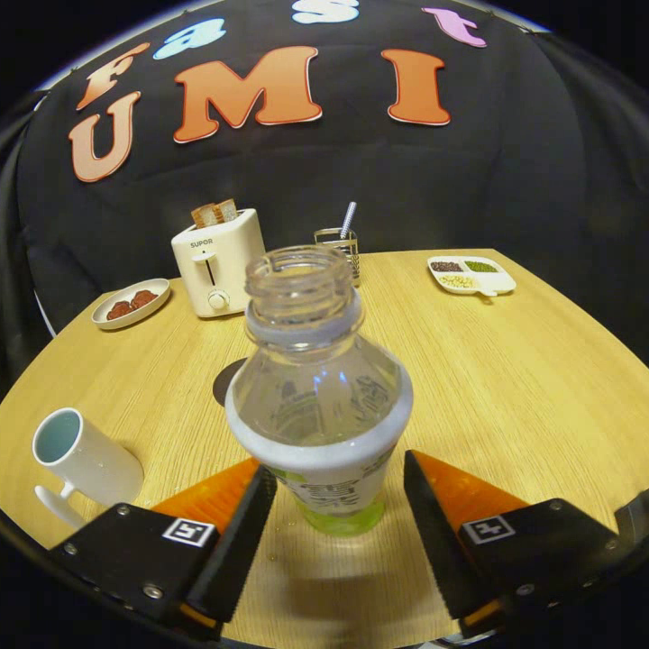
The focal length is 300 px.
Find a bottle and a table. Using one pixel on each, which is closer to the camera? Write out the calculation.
Bottle: at (318, 397), depth ≈ 8.8 cm
Table: at (522, 387), depth ≈ 28.9 cm
Comparison: 8.8 < 28.9
Answer: bottle
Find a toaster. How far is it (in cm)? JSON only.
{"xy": [216, 261], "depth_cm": 39.5}
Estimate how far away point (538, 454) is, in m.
0.213
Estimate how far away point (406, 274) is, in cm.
56.2
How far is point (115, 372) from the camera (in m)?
0.348
